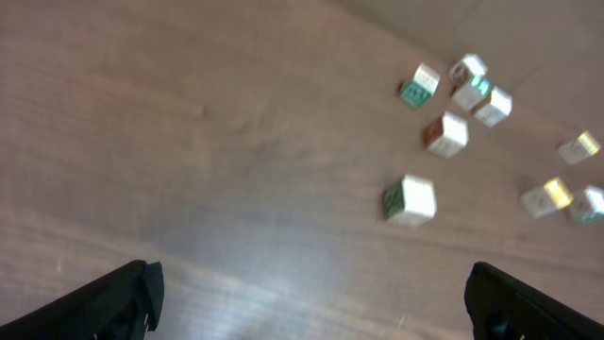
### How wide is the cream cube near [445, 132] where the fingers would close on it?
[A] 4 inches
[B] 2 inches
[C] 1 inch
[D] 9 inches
B

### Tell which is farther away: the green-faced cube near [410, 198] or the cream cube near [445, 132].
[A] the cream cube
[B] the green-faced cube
A

